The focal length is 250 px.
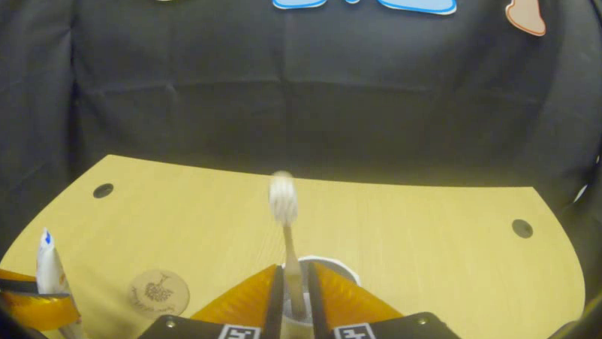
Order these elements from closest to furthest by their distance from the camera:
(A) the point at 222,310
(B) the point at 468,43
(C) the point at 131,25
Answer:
(A) the point at 222,310 < (B) the point at 468,43 < (C) the point at 131,25

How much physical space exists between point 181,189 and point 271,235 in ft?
0.710

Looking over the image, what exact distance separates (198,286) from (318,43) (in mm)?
519

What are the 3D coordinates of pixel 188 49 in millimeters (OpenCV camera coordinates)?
(-275, -325, 473)

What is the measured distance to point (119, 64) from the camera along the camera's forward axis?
50.1 cm

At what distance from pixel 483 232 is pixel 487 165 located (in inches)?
10.15

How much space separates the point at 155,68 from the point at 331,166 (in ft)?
1.820

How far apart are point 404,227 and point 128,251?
0.448m

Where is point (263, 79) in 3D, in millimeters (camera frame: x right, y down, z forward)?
(-82, -224, 492)

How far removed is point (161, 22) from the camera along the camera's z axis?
428mm

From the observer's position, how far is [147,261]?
28.0 cm

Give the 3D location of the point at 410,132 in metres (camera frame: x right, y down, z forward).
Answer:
(0.242, -0.089, 0.488)

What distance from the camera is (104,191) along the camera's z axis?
1.305 feet

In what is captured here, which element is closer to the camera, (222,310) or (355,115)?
(222,310)

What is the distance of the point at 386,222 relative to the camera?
37.4cm

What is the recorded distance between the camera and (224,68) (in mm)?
492

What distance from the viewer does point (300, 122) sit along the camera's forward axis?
533 millimetres

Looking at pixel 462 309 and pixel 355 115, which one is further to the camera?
pixel 355 115

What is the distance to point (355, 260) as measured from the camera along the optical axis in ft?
1.027

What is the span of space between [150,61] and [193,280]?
1.984 feet

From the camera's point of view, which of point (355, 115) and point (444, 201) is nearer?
point (444, 201)

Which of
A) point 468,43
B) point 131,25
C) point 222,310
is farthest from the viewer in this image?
point 131,25

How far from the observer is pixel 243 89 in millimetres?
514
